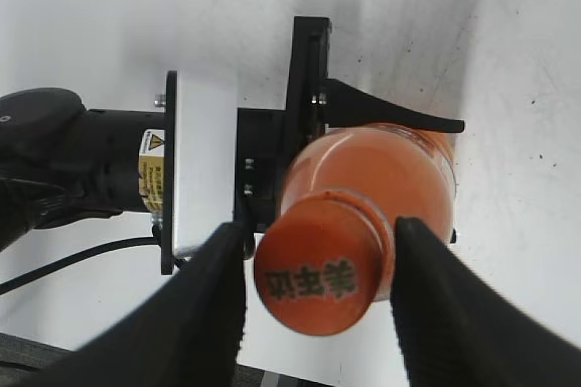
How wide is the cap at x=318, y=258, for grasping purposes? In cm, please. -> 3.0 cm
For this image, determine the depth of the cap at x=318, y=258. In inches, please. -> 4.2 in
